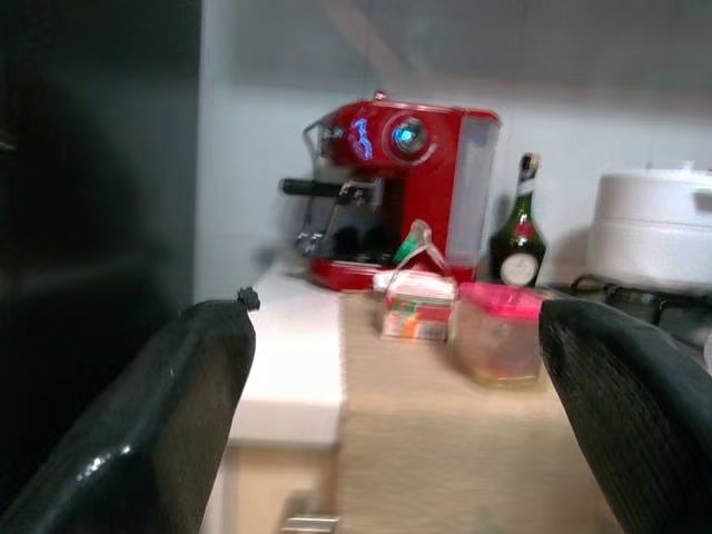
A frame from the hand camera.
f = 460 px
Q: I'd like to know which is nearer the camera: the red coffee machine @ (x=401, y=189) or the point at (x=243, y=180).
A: The red coffee machine @ (x=401, y=189), by the look of it.
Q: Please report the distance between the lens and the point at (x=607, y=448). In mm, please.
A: That's 75 mm.
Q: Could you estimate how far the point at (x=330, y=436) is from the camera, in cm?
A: 31.2 cm.
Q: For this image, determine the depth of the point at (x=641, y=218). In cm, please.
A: It's roughly 66.1 cm from the lens.
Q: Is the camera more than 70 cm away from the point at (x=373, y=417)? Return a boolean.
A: false
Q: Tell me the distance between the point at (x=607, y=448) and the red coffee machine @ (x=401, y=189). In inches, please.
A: About 24.5 in, straight-line.
